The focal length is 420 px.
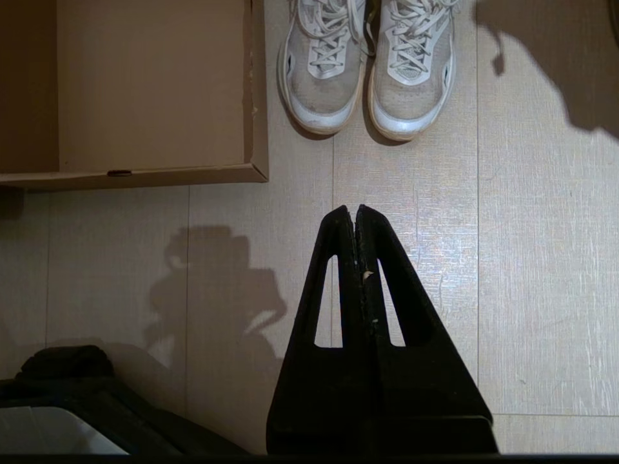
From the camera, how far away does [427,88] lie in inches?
20.78

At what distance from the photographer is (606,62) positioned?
0.568 m

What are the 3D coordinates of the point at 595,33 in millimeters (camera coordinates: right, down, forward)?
(403, -280, 569)

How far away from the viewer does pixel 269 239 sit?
59.2 centimetres

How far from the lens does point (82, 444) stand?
33.7 centimetres

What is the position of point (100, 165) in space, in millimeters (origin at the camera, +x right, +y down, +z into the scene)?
(-301, -95, 603)

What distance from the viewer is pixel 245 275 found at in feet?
1.942

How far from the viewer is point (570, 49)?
0.571 m

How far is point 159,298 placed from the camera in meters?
0.598

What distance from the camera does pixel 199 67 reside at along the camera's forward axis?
0.602m

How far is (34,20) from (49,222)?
0.279 m

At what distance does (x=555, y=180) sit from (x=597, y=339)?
231 millimetres

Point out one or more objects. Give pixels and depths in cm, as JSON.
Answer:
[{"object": "shoes", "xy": [407, 96], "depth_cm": 52.8}]

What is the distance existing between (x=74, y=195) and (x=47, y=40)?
223 millimetres

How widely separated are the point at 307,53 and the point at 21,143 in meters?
0.386
